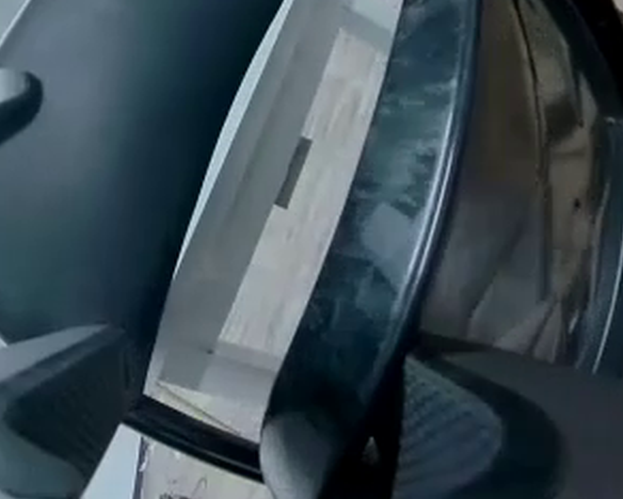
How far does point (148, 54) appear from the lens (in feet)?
0.54

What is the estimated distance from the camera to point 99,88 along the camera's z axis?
6.16 inches

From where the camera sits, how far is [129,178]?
173 millimetres

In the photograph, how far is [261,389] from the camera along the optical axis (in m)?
0.39

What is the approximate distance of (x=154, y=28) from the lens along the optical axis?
6.33 inches

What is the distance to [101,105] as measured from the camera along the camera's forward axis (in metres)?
0.16

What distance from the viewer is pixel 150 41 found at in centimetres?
16.2

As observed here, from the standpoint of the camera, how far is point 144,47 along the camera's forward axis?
16.1 centimetres
